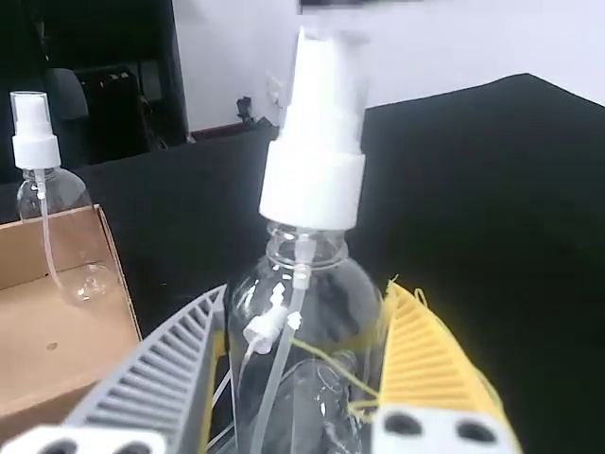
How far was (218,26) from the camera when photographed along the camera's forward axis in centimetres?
176.2

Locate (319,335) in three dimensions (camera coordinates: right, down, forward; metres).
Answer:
(0.004, 0.027, 0.108)

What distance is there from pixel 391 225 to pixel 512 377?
0.20 metres

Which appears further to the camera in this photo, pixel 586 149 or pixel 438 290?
pixel 586 149

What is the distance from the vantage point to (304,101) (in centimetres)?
9.7

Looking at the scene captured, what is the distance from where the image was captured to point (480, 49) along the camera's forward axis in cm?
97.4

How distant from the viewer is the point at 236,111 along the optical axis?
1958 millimetres

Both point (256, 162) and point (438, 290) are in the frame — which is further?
point (256, 162)

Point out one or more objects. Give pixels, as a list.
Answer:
- clear upright bottle (302, 331)

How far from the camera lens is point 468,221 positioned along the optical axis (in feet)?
1.50

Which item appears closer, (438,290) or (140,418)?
(140,418)

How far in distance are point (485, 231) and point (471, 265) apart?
62 millimetres

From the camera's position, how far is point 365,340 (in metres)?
0.11

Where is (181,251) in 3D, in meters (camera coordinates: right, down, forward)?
(-0.118, 0.022, 0.418)

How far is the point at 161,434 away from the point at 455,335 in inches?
11.55

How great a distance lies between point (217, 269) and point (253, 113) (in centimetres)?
169.0

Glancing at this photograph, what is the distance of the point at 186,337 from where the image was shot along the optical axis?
10.2cm

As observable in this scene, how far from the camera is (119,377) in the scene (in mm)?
88
